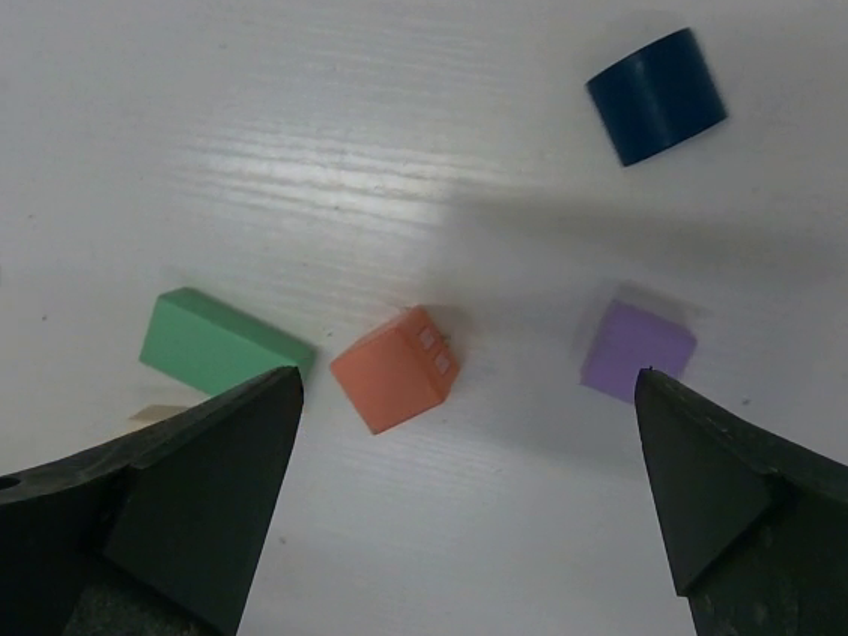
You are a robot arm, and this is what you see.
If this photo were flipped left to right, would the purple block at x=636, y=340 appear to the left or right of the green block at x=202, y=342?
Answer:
Left
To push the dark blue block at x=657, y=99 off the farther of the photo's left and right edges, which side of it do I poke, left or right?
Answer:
Right
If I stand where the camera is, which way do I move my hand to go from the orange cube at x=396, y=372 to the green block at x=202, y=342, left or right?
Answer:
Left
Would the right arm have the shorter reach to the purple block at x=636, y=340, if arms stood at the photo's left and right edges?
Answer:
Yes
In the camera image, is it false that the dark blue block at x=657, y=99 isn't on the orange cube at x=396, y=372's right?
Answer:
Yes
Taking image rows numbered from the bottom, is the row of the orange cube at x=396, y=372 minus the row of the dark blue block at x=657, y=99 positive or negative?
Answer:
Negative
